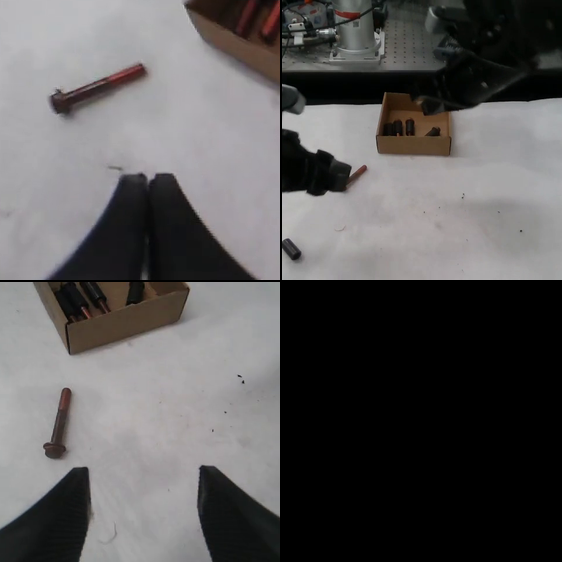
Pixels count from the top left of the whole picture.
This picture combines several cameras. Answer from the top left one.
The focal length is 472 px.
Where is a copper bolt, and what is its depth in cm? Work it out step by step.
Position in the image: (96, 88)
Edge pixels: (52, 105), (145, 74)
Span in the image = sqrt((145 - 52)^2 + (105 - 74)^2) = 98 px
Real span ≈ 7.0 cm
Depth = focal length * real span / span in the image = 472 * 7.0 / 98 = 33.7 cm
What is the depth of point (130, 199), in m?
0.100
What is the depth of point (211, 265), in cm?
7.9
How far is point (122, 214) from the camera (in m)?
0.094
